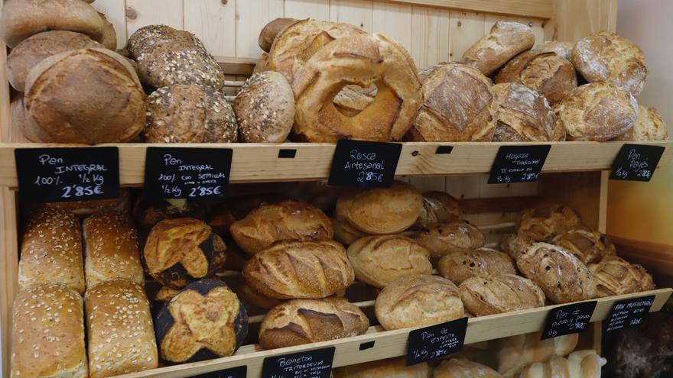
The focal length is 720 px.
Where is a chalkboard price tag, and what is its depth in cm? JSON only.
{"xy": [67, 173], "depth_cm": 114.0}
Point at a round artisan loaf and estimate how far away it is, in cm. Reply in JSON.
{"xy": [362, 73], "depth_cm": 130.6}
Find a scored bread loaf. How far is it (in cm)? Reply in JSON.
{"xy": [310, 322], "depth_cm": 140.6}
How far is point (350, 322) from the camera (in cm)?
143.5
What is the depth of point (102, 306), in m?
1.278
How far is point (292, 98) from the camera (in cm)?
132.8
